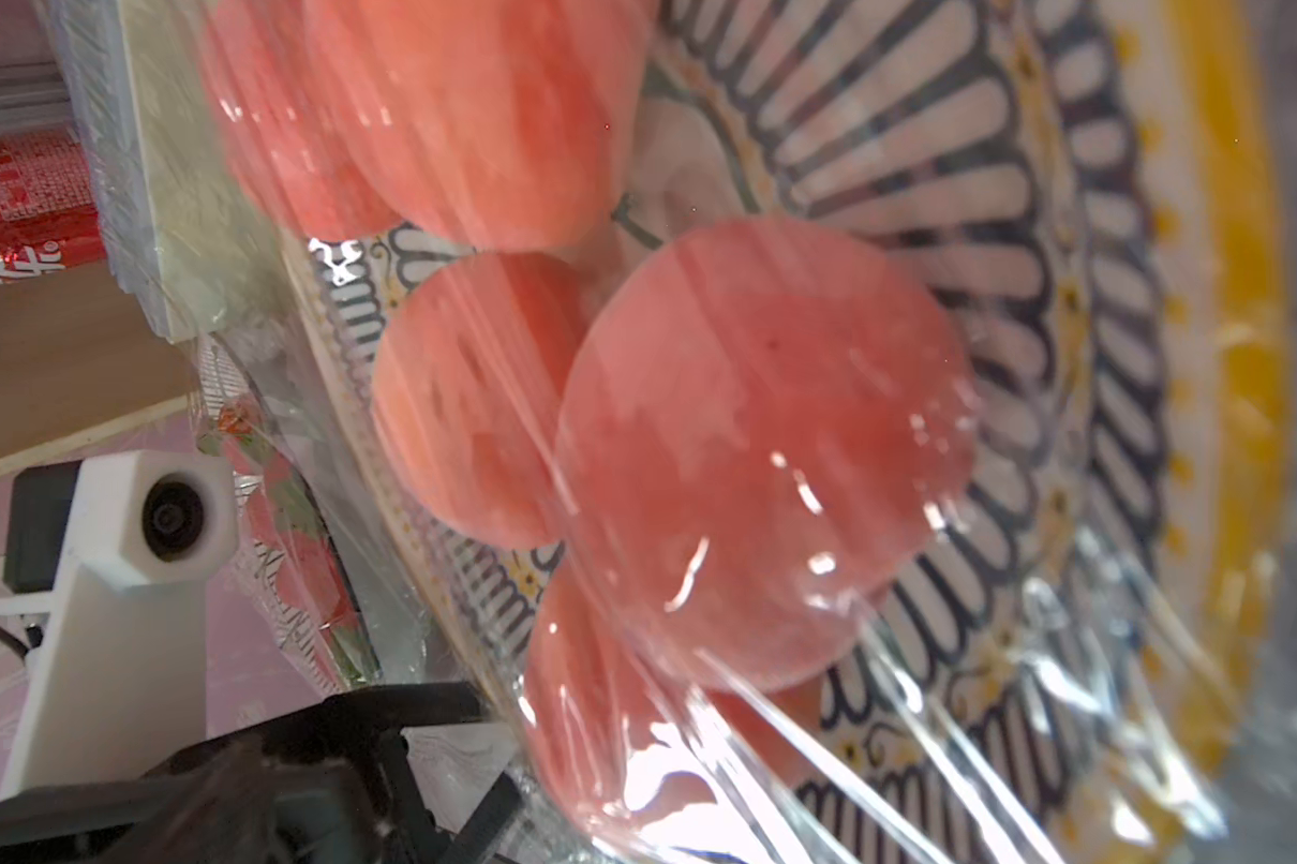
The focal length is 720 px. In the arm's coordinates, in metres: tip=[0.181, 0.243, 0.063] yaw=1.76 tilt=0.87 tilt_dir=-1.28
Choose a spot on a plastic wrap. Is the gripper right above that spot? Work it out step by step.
Plastic wrap: at (601, 28)
Where the gripper would land: (852, 584)
Error right in the picture ≈ -0.032 m
Error up in the picture ≈ 0.082 m
Picture right, in the arm's axes = (cos(yaw), sin(yaw)) = (cos(1.76), sin(1.76)) = (-0.188, 0.982)
Picture up, in the arm's axes = (-sin(yaw), cos(yaw)) = (-0.982, -0.188)
Move = error right · picture right + error up · picture up = -0.032 · (-0.188, 0.982) + 0.082 · (-0.982, -0.188) = (-0.075, -0.047) m
New position = tip + move = (0.181, 0.243) + (-0.075, -0.047) = (0.106, 0.196) m
Length of the move = √((-0.075)² + (-0.047)²) = 0.089 m
Lined up (within 0.02 m)? 0.089 ≥ 0.02, so no
